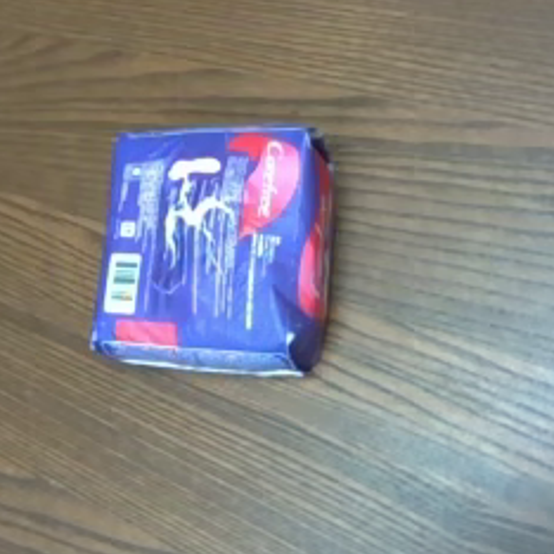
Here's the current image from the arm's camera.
Prompt: Should I tell a person facing the camera to turn to their left from the purple pack at (221, 192) to find the white barcode at (121, 292)? Answer in JSON.
Response: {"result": "no"}

Prompt: Sliding the white barcode at (121, 292) straight sideways out of the frame, which way is the shorter trip, left or right? Answer in JSON.
Response: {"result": "left"}

Prompt: Using top-left origin pixel coordinates, which of the purple pack at (221, 192) or the white barcode at (121, 292) has the maximum vertical coordinate? Answer in JSON.
Response: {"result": "the white barcode"}

